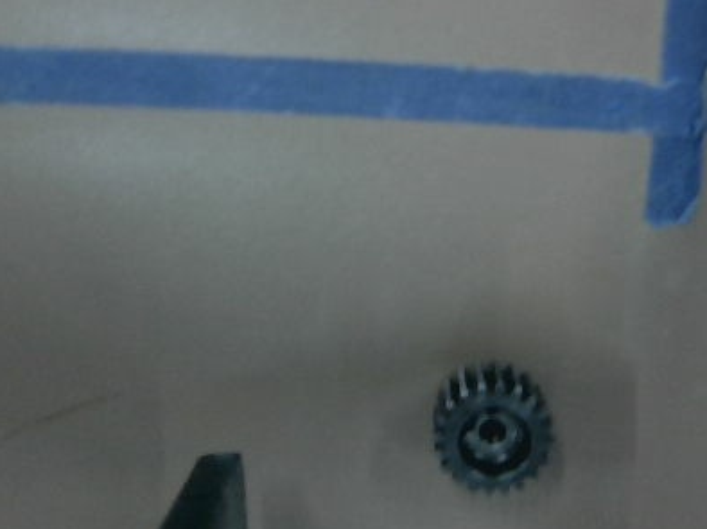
left-right and up-down from the gripper's centerline to the small dark toothed bearing gear seen at (490, 429): 0.1 cm to the left and 1.0 cm up.
